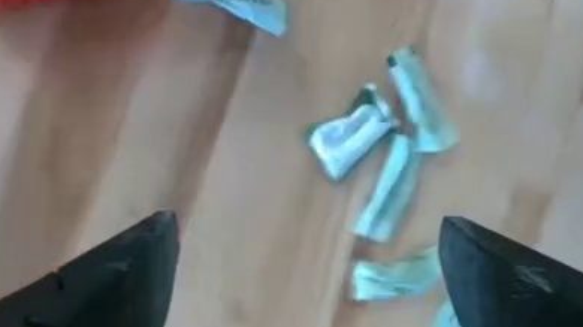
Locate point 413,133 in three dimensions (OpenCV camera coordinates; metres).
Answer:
(0.069, -0.017, 0.277)

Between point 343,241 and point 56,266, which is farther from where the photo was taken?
point 343,241

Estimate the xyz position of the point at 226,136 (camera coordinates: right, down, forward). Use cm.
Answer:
(-3.3, -1.4, 24.3)

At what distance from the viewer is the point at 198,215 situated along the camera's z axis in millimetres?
235

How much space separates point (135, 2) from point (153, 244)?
0.579 ft

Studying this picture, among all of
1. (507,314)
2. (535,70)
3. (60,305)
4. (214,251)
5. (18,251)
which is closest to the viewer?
(60,305)

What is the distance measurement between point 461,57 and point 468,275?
0.228 metres

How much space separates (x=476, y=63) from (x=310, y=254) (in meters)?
0.159

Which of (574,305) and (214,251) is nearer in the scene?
(574,305)

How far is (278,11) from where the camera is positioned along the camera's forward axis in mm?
253

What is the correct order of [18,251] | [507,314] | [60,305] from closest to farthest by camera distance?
[60,305] < [507,314] < [18,251]

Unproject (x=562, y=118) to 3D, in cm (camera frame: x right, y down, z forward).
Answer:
(17.9, -3.0, 32.5)

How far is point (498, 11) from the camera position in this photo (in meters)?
0.312

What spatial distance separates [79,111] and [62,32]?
0.038 m

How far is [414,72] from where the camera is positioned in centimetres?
27.8

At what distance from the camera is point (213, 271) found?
0.772 ft

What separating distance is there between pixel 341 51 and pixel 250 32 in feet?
0.174

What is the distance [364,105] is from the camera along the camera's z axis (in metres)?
0.265

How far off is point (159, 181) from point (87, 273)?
156 millimetres

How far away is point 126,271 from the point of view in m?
0.079

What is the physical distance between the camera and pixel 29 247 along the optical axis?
0.679 ft

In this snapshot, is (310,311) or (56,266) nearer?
(56,266)

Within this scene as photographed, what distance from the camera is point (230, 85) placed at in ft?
0.804
